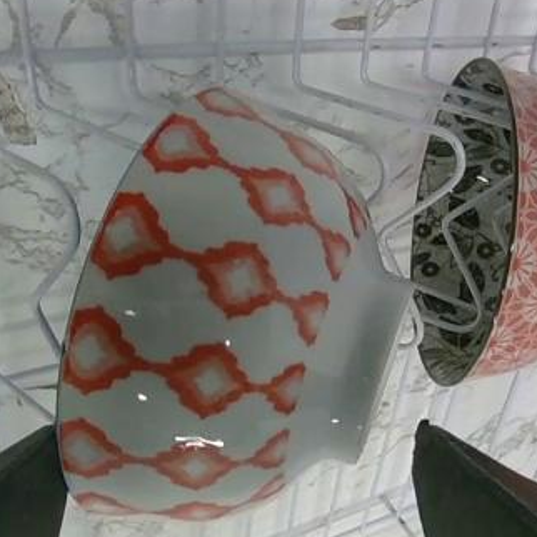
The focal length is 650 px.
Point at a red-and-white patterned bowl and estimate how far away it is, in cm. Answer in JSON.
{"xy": [237, 316], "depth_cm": 12.9}
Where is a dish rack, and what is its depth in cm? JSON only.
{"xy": [359, 75], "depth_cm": 26.8}
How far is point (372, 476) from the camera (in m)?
0.439
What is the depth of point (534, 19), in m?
0.294
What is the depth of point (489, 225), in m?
0.266
